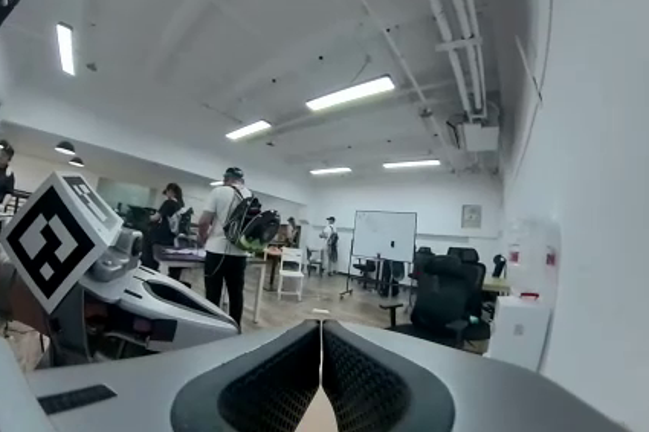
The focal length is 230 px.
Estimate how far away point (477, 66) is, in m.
1.805
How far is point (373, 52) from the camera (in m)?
2.757
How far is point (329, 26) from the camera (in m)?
2.447
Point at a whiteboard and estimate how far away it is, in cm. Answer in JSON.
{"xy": [387, 235], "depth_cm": 412.2}
